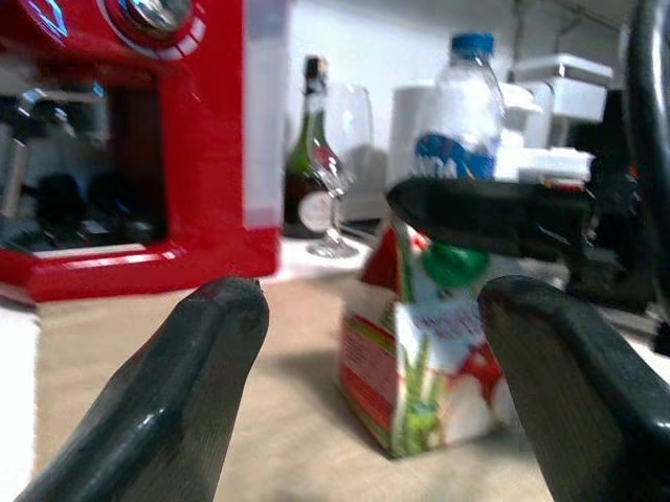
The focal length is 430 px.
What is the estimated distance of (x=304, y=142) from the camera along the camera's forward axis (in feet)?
1.780

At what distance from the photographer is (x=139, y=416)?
5.5 centimetres

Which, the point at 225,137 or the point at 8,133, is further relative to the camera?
the point at 225,137

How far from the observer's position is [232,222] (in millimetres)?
386

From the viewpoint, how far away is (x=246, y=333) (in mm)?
87

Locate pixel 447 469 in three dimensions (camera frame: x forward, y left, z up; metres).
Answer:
(0.182, -0.047, -0.092)

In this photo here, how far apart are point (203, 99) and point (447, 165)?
204 millimetres

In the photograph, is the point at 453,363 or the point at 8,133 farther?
the point at 8,133

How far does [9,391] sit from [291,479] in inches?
6.37

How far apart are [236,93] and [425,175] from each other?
0.179 meters

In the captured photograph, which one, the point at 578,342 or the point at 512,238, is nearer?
the point at 578,342

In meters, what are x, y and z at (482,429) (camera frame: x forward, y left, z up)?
(0.199, -0.067, -0.083)

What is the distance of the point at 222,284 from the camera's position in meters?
0.087

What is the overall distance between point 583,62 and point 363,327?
0.923m

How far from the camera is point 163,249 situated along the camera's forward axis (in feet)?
1.167

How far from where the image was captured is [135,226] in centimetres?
35.8

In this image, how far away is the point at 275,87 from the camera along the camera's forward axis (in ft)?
1.273

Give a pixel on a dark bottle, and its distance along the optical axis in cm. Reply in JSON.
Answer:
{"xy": [310, 158], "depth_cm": 53.2}
